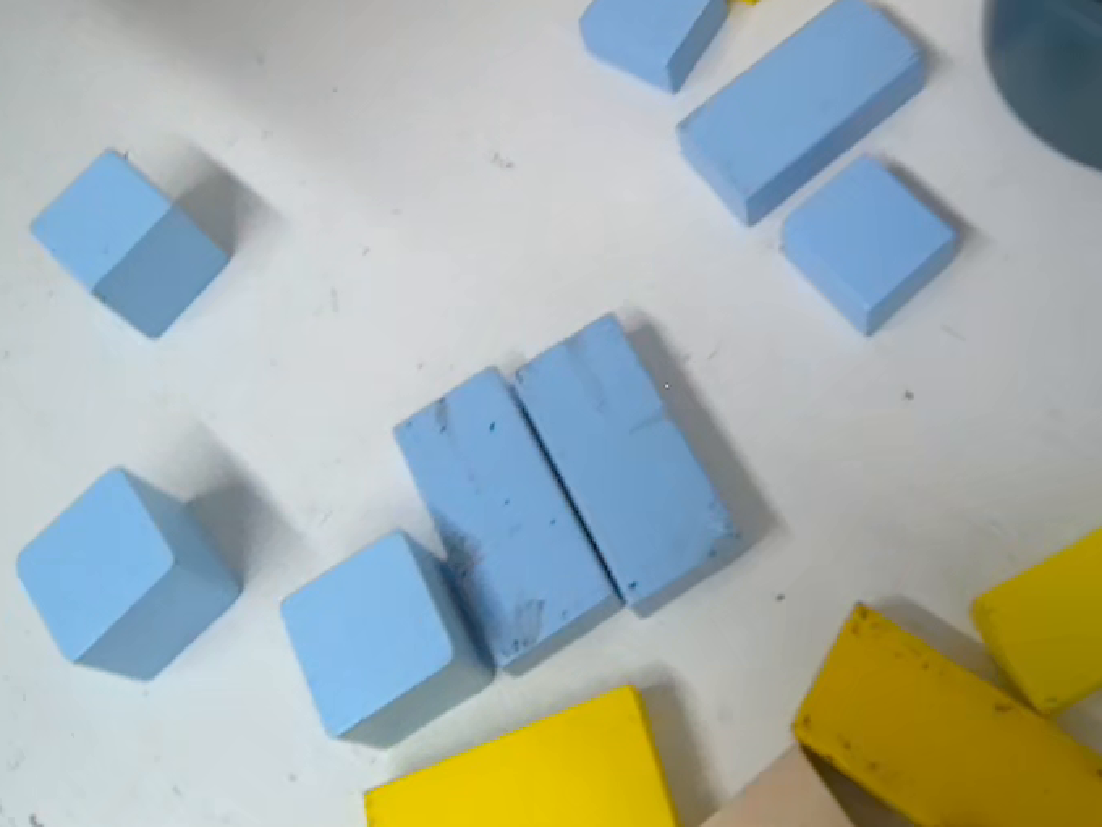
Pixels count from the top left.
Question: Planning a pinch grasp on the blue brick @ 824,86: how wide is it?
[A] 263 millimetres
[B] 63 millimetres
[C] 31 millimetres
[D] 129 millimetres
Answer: [C]

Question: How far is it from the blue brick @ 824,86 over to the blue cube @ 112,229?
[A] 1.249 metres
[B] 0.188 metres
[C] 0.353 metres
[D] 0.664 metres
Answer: [B]

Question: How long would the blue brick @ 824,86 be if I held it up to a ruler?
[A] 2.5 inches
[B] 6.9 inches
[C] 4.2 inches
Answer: [A]

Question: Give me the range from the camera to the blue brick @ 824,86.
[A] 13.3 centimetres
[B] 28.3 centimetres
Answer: [B]

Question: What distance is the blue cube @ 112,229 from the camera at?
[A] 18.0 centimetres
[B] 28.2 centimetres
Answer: [B]

